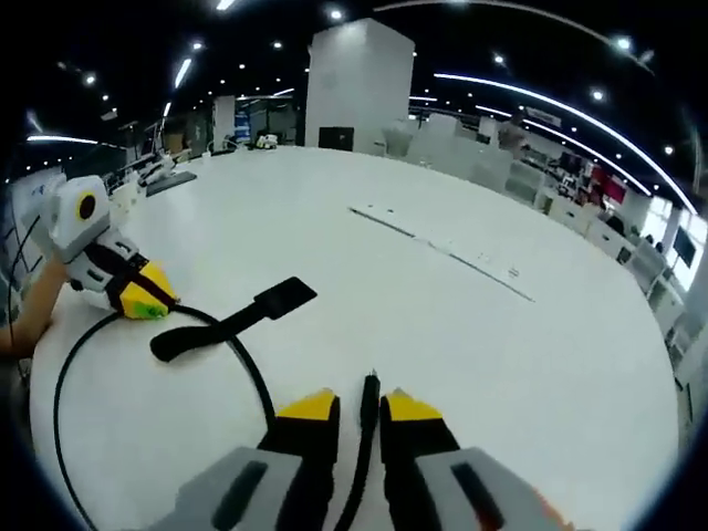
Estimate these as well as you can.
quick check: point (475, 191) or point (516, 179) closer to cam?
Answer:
point (475, 191)
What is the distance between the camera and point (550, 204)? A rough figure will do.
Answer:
roughly 138 centimetres
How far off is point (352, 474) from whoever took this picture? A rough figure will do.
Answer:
roughly 9 centimetres
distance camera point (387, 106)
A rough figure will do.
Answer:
roughly 231 centimetres
